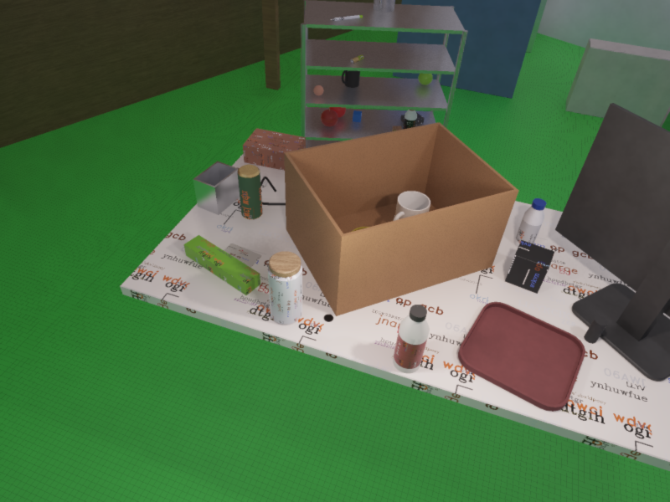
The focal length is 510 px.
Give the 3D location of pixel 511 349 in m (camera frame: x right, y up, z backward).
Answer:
(0.351, -0.196, -1.026)

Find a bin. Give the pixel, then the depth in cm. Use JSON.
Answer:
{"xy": [219, 192], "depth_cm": 126.8}

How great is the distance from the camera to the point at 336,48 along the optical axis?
220.3cm

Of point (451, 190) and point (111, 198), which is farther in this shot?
point (111, 198)

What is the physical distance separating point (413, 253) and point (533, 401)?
0.352 metres

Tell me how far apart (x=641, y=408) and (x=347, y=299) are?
1.898ft

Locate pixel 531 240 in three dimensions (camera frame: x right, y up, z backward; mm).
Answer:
(470, 25, -1233)

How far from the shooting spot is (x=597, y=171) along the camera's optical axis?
1.039 m

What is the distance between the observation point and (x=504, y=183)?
1080 mm

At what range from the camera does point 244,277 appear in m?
1.093

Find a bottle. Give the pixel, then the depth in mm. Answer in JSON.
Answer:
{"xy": [411, 340], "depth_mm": 910}

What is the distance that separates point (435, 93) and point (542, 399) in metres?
1.662

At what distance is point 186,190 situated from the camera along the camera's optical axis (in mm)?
2502

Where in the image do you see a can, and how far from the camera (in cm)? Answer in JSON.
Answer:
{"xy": [249, 192], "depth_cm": 122.9}

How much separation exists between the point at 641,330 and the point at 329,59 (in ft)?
5.140

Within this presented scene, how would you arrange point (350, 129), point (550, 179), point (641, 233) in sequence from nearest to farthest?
point (641, 233), point (350, 129), point (550, 179)

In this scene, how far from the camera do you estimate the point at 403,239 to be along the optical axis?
1.001 metres

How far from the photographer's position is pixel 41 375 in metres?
1.714

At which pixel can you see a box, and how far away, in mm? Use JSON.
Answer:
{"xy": [223, 264], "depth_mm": 1118}

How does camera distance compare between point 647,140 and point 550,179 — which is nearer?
point 647,140

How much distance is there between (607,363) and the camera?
39.95 inches
